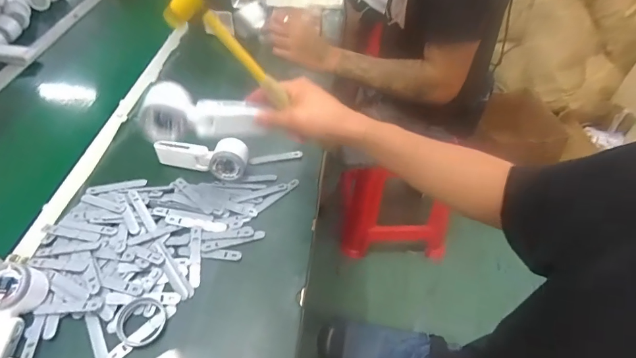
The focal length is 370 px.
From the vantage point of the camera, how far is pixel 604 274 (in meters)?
0.359

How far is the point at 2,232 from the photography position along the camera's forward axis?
1.208 metres

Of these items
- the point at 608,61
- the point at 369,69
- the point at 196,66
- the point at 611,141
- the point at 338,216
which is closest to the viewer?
the point at 369,69

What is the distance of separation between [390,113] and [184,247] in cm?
67.6

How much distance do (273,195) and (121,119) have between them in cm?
37.8

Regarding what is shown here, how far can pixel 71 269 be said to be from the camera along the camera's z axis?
499mm

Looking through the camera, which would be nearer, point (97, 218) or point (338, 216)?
point (97, 218)

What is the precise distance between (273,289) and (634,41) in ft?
6.027

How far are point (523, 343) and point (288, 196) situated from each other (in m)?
0.369

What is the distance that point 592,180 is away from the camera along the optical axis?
1.150ft

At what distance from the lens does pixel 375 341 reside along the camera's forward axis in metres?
0.689

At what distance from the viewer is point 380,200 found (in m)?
1.223

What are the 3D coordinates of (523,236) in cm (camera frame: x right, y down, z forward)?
(22.1, 6.2, 40.6)

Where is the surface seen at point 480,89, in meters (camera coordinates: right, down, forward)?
(0.393, -0.217, 0.904)

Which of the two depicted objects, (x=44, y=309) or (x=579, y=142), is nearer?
(x=44, y=309)

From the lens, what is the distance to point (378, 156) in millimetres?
482

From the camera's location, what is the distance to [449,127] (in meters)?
0.986

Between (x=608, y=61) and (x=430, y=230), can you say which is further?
(x=608, y=61)

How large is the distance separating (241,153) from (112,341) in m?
0.328

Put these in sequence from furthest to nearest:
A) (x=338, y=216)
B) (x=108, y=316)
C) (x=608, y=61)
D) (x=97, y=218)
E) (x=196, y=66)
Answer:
(x=608, y=61), (x=338, y=216), (x=196, y=66), (x=97, y=218), (x=108, y=316)

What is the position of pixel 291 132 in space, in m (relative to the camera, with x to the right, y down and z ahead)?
(-0.035, -0.062, 0.487)

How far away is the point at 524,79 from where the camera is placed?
5.788 feet

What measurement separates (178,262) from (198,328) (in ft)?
0.327
